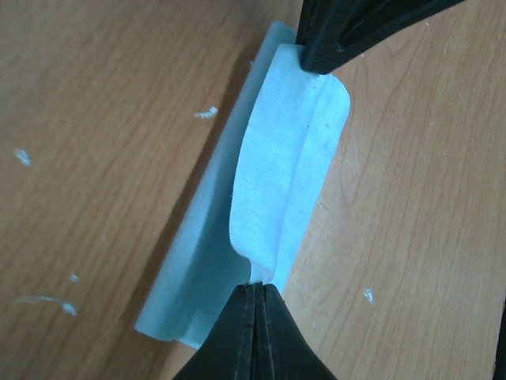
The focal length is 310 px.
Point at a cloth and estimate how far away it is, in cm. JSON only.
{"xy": [277, 181], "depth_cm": 12.6}
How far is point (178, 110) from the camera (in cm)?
12.7
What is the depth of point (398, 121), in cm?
17.2
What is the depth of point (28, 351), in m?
0.098
